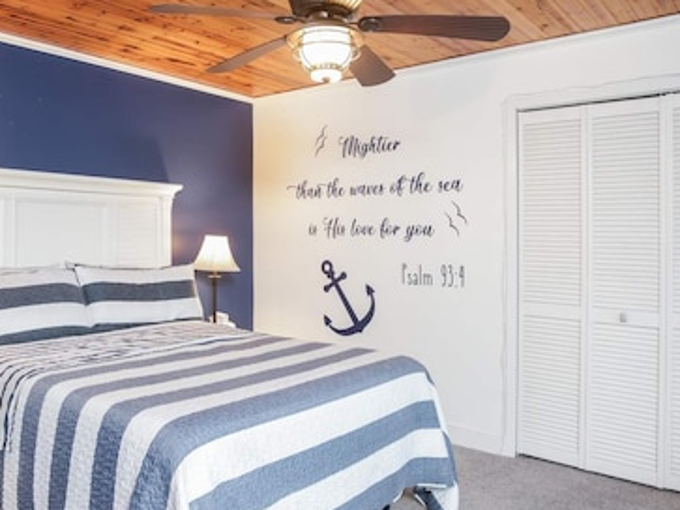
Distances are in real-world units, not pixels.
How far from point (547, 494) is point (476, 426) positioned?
0.71m

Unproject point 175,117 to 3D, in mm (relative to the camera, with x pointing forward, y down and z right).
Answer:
(4213, -994, -1201)

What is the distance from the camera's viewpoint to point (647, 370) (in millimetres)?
3286

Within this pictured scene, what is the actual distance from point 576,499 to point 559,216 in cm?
151

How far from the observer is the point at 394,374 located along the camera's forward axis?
2.56m

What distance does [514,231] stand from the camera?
3.65 meters

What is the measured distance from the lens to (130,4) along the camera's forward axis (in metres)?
2.87

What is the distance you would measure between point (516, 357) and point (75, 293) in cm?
257

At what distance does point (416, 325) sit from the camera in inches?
158

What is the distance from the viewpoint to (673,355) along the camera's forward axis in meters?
3.21

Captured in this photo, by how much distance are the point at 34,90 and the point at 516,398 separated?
11.1 feet

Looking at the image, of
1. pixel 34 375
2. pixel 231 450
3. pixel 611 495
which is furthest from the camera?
pixel 611 495

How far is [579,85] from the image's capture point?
344 cm

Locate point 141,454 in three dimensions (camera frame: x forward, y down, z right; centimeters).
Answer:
(170, 59, -59)

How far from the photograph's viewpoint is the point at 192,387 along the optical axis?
6.94 ft

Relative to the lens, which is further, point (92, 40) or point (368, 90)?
point (368, 90)

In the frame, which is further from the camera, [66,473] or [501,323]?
[501,323]

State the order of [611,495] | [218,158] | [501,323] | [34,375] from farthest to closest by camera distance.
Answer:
1. [218,158]
2. [501,323]
3. [611,495]
4. [34,375]

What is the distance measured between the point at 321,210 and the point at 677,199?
2.24 metres

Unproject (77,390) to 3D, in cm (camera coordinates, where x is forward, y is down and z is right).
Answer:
(203, 48, -93)

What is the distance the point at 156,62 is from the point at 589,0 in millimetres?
2551

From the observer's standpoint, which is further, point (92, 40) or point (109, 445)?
point (92, 40)

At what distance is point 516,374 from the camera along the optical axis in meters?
3.65
